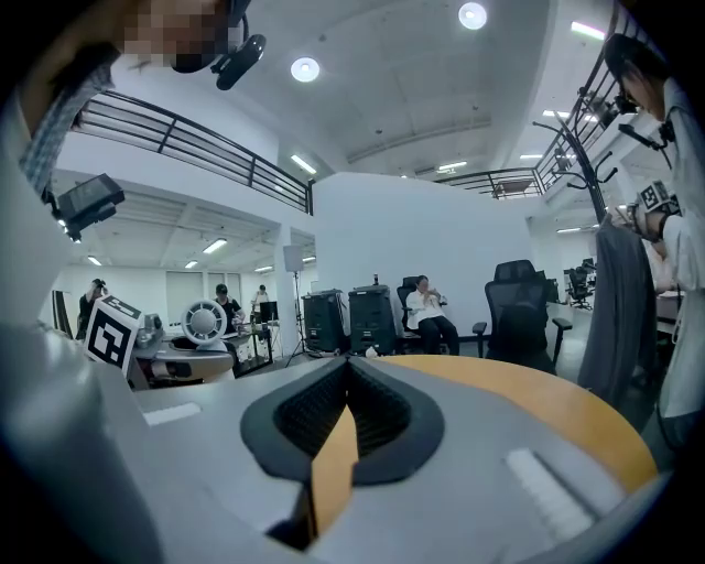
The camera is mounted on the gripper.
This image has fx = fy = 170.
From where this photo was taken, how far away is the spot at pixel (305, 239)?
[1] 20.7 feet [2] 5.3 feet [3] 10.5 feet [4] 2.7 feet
3
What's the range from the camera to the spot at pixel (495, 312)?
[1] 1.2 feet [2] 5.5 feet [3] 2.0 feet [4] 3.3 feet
4
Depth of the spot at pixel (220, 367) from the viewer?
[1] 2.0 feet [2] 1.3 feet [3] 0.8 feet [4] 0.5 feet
4
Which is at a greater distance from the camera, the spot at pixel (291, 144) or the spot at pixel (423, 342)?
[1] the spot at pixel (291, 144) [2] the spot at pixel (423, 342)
1
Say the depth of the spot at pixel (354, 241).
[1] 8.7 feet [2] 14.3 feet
1
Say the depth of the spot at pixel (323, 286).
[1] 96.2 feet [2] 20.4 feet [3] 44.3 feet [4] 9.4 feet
4
